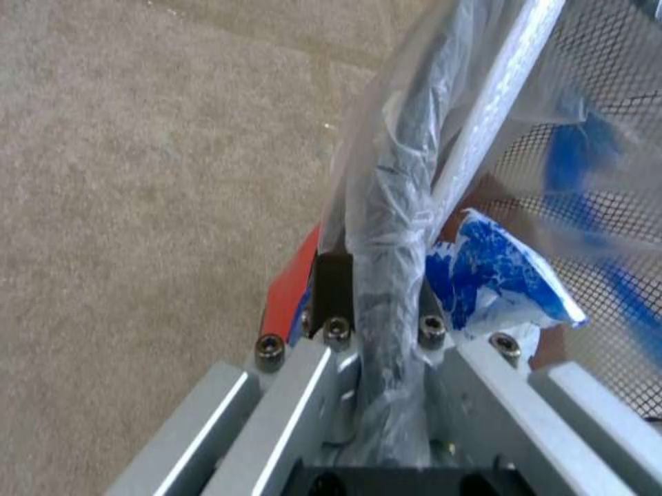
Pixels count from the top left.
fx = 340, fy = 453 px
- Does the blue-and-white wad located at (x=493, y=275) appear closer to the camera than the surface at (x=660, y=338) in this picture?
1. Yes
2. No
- 1
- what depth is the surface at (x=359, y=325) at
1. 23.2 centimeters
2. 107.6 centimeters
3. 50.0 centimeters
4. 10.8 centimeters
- 4
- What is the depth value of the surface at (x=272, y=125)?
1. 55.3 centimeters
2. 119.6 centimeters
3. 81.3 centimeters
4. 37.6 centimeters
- 1
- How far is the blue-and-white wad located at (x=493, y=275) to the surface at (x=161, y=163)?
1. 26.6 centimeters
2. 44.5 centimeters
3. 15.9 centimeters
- 2
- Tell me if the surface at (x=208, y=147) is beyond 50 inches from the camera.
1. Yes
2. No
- 2
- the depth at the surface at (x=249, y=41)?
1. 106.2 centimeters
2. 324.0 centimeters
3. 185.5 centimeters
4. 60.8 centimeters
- 4
